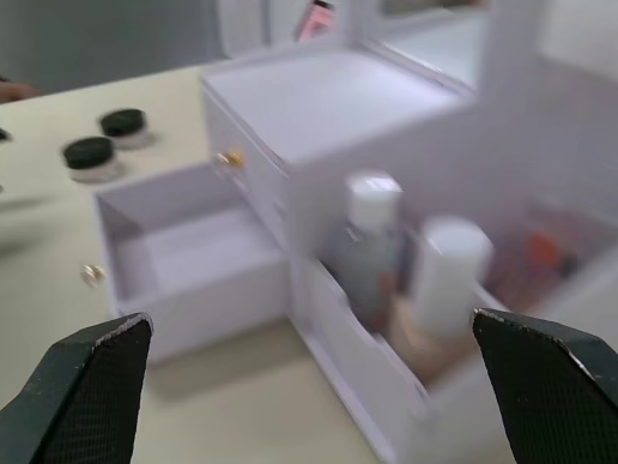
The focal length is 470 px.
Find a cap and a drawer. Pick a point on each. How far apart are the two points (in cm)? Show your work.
Cap: at (375, 192), depth ≈ 22.0 cm
Drawer: at (165, 222), depth ≈ 39.1 cm
Difference in the image plane ≈ 13.6 cm
Depth difference = 39.1 - 22.0 = 17.1 cm
Distance = sqrt(difference in the image plane^2 + depth difference^2) = sqrt(13.6^2 + 17.1^2) = 21.8 cm
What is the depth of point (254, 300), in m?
0.300
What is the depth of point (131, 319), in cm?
9.2
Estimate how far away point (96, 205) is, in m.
0.358
